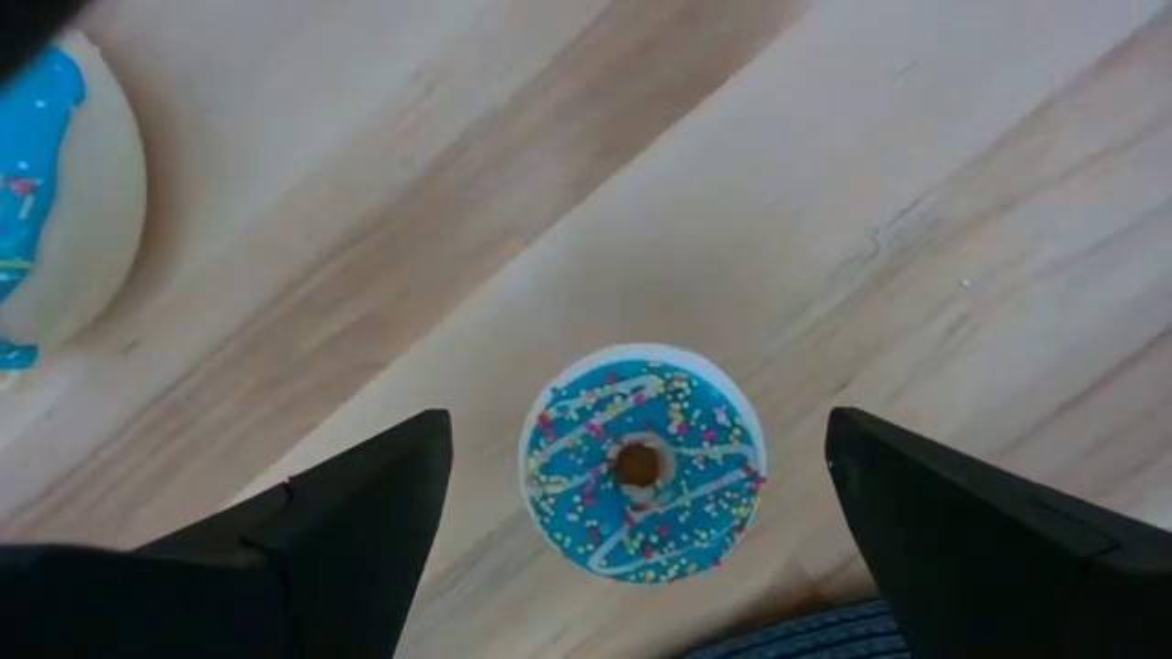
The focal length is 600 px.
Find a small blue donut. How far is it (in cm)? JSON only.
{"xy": [645, 394], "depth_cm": 11.5}
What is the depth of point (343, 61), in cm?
12.8
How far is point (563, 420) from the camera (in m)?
0.118
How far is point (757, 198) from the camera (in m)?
0.128
